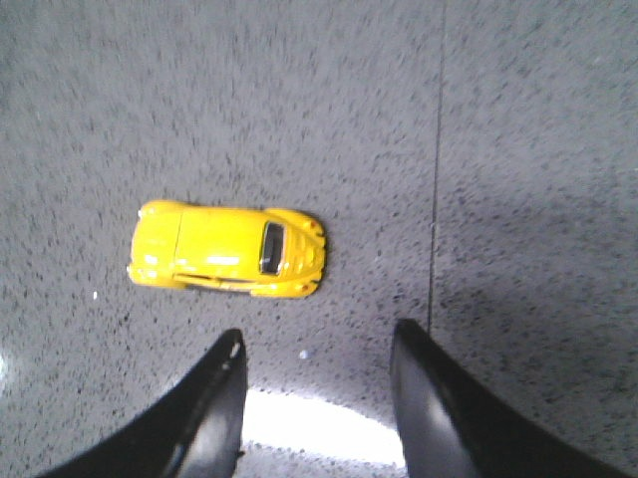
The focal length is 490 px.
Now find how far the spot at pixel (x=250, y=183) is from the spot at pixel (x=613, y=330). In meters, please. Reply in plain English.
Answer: The distance separating the spot at pixel (x=613, y=330) and the spot at pixel (x=250, y=183) is roughly 0.197 meters.
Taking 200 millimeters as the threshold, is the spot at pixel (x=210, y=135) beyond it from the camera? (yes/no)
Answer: yes
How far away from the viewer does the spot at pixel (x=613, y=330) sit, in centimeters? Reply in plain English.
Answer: In camera coordinates, the spot at pixel (x=613, y=330) has a depth of 22.8 centimeters.
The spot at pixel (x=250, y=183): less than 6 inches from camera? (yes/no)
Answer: no
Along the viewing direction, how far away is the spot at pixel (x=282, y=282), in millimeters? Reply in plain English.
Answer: The spot at pixel (x=282, y=282) has a depth from the camera of 243 millimeters.
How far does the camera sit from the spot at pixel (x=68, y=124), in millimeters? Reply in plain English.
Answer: Relative to the camera, the spot at pixel (x=68, y=124) sits at a depth of 318 millimeters.
